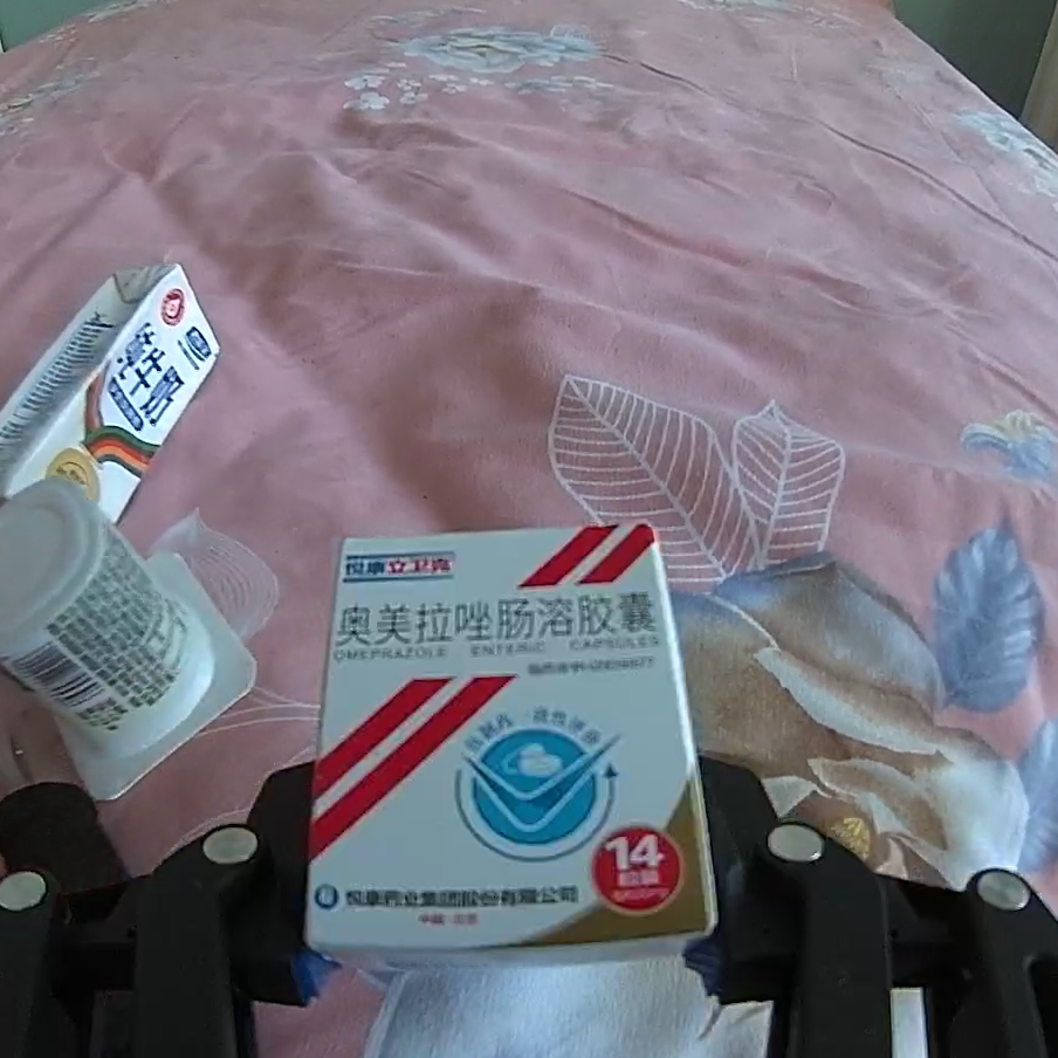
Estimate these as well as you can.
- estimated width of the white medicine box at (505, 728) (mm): 43
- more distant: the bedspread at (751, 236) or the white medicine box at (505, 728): bedspread
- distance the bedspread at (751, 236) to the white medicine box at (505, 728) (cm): 35
